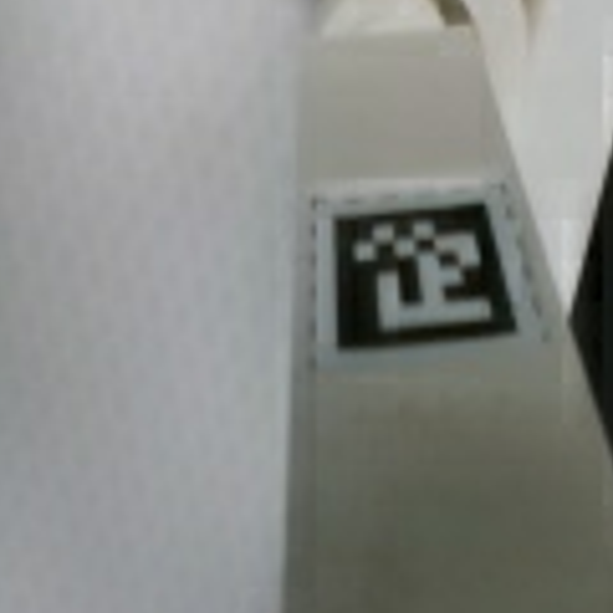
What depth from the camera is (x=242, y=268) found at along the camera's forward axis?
0.200 metres

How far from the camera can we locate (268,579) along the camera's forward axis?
0.218 meters

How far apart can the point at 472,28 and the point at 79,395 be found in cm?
11.2

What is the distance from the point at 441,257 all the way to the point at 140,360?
117 mm

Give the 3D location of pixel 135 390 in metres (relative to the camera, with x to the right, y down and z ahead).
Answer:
(-0.042, 0.012, 0.207)

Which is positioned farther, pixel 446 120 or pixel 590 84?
pixel 590 84

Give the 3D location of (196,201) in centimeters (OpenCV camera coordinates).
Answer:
(-2.6, -1.4, 19.6)

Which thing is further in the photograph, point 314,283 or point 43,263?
point 43,263

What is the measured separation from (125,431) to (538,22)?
11.6 centimetres

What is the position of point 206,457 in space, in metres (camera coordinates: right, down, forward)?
(-0.025, 0.022, 0.210)

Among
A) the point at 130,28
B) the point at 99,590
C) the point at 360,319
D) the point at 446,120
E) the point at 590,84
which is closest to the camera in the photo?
the point at 360,319

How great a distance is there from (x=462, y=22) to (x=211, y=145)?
6.3 centimetres

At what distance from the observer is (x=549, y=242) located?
16.8cm

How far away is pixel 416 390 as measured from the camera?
0.089 metres

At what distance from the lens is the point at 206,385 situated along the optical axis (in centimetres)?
20.6

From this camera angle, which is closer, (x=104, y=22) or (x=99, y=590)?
(x=104, y=22)

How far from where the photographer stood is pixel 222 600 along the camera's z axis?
0.219 meters

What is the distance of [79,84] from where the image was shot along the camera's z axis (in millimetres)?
192

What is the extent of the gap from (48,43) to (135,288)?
0.037 metres

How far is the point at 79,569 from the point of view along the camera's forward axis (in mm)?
218

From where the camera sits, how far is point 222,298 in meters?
0.201

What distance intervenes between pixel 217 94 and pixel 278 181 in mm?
18

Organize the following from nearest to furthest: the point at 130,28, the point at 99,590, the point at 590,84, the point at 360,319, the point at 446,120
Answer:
the point at 360,319 < the point at 446,120 < the point at 590,84 < the point at 130,28 < the point at 99,590
